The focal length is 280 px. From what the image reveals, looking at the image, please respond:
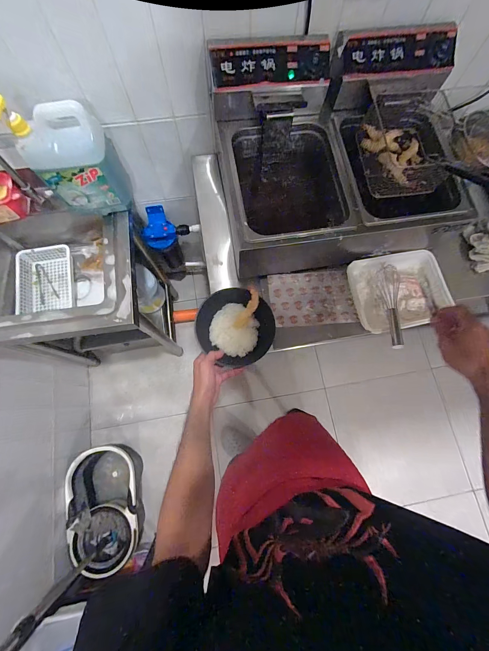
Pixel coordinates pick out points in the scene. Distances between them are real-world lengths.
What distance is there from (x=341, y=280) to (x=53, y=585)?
1.439 m

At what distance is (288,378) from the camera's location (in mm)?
1561

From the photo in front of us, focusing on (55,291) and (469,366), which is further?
(55,291)

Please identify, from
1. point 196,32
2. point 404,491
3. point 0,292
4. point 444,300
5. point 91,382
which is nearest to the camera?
point 196,32

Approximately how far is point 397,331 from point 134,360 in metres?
1.421

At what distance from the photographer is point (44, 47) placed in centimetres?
61.9

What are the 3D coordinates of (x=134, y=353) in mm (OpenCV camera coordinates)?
(-645, 166, 1671)

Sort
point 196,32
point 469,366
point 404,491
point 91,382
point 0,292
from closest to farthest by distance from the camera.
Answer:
1. point 469,366
2. point 196,32
3. point 0,292
4. point 404,491
5. point 91,382

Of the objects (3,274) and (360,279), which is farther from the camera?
(3,274)

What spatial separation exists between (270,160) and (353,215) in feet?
0.922

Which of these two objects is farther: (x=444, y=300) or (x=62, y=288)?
(x=62, y=288)

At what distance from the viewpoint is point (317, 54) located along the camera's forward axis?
0.635 metres

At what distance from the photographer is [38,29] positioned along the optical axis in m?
0.592

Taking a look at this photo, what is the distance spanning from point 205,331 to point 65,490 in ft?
3.677

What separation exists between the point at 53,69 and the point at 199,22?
357 millimetres

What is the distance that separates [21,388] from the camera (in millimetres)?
1062

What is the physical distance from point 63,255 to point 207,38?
0.800m

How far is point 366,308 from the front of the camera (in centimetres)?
78.0

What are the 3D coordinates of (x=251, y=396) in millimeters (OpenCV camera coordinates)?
(38, 404, 1626)

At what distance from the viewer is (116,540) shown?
1172 millimetres

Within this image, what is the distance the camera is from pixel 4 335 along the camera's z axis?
2.589ft

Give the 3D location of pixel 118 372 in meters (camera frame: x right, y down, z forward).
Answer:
(-0.723, 0.274, 1.642)

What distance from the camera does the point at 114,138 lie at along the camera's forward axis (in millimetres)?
829
